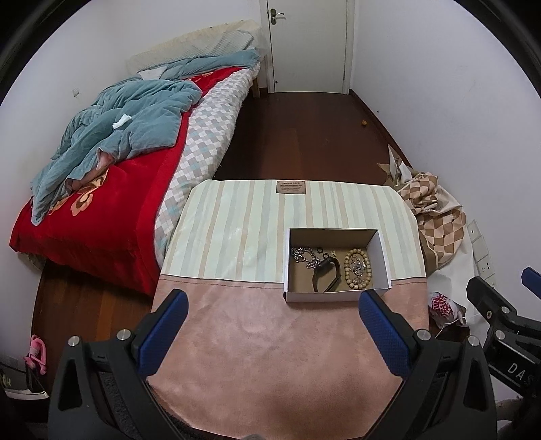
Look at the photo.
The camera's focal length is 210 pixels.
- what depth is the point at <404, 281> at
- 373mm
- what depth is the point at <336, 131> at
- 1490mm
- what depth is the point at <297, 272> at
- 409mm
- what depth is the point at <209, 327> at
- 355mm
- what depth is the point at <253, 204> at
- 510mm
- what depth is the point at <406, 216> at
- 453mm
